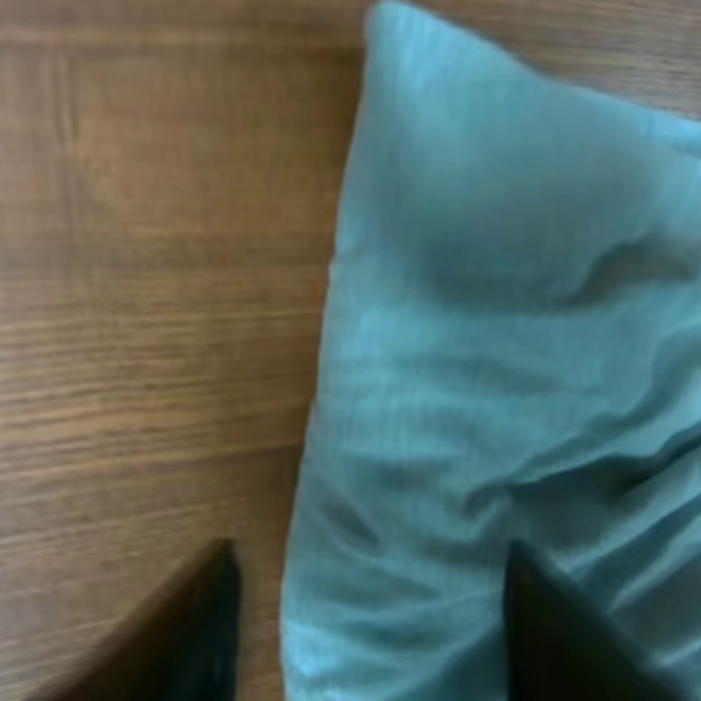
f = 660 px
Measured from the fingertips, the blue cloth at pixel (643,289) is 108mm away.
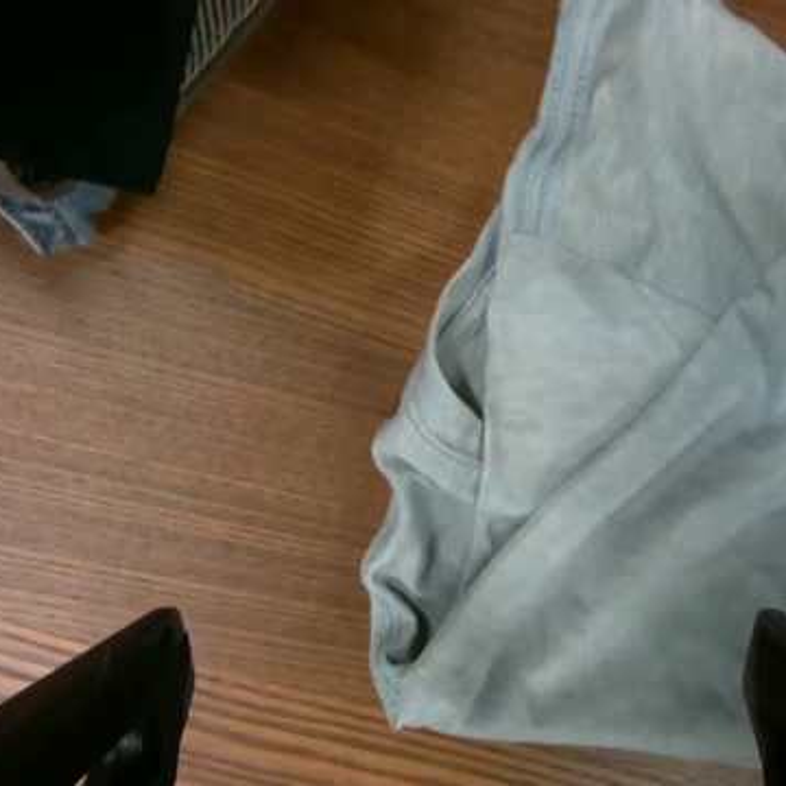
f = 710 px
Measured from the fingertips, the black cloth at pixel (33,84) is 107mm away.
